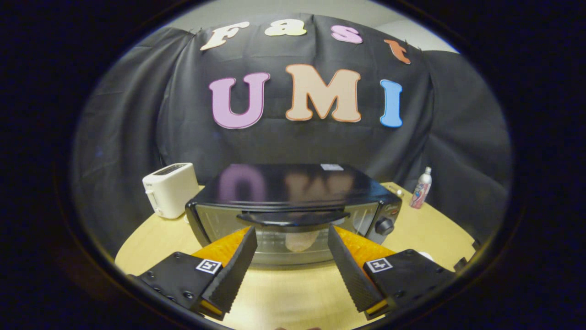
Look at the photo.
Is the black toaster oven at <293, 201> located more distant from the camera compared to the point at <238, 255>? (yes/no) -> Yes.
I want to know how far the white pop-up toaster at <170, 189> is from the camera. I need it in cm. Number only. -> 34.2
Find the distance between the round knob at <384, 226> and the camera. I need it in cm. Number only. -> 19.8
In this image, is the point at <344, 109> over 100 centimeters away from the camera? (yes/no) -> No.
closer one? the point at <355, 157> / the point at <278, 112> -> point at <278, 112>
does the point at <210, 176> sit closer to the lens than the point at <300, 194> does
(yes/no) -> No.
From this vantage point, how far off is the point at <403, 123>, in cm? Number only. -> 65.0
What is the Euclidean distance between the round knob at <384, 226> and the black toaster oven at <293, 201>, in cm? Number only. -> 16.0
